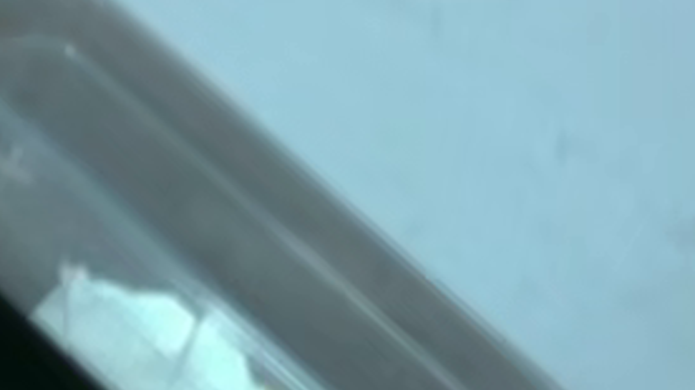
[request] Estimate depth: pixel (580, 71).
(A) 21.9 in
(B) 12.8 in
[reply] A
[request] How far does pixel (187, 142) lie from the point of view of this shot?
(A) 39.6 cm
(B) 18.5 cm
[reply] A
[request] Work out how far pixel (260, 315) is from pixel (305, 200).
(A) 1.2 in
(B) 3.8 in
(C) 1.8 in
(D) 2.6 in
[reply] D
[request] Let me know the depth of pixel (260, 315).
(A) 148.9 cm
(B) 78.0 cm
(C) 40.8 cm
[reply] C
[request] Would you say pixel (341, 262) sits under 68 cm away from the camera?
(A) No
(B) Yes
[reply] B
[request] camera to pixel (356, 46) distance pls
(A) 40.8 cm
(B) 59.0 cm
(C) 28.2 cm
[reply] B
